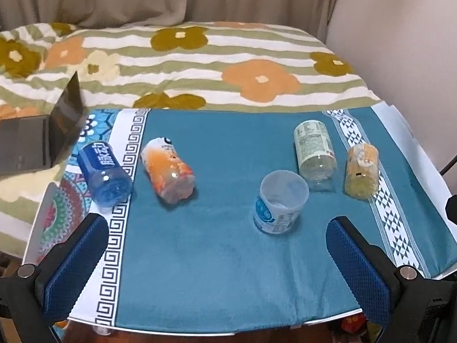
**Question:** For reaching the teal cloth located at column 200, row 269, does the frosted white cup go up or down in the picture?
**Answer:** down

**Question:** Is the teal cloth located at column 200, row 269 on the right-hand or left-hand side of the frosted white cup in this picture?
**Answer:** left

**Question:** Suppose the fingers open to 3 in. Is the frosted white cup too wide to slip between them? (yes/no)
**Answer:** no

